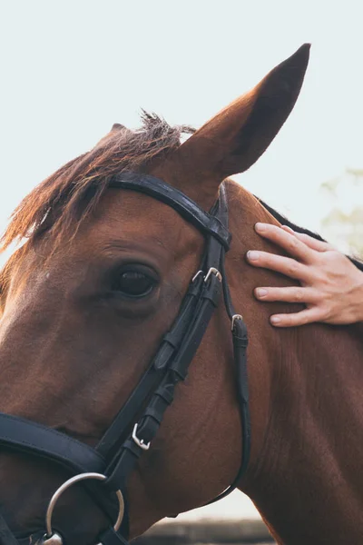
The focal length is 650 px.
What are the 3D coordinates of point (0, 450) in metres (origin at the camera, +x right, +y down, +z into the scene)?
(-0.57, 0.56, 2.06)

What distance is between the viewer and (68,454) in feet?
6.82

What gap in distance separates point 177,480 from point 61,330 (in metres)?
0.68

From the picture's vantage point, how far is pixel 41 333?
2148 millimetres

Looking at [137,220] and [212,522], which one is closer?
[137,220]

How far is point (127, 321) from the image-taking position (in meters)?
2.24

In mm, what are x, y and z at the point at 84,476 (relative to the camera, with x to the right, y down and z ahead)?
(-310, 653, 2084)

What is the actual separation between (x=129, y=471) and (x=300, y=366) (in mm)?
856

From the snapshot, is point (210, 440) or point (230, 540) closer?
point (210, 440)

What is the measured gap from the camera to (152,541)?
7895 millimetres

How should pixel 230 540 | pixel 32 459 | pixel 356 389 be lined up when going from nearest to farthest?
pixel 32 459, pixel 356 389, pixel 230 540

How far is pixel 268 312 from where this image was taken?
257 cm

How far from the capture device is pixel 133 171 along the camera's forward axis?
2.47 m

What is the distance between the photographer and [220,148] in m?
2.44

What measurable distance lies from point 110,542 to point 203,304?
0.86 metres

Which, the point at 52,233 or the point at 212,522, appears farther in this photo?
the point at 212,522

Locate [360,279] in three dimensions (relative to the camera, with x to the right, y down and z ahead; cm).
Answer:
(78, 3, 284)

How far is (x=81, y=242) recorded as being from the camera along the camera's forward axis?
2.29m

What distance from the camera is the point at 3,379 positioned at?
6.89ft

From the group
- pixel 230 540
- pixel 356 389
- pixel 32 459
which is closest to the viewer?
pixel 32 459

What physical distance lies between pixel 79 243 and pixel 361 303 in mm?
1246

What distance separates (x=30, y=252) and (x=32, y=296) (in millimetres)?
227

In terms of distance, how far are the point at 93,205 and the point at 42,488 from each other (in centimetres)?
98
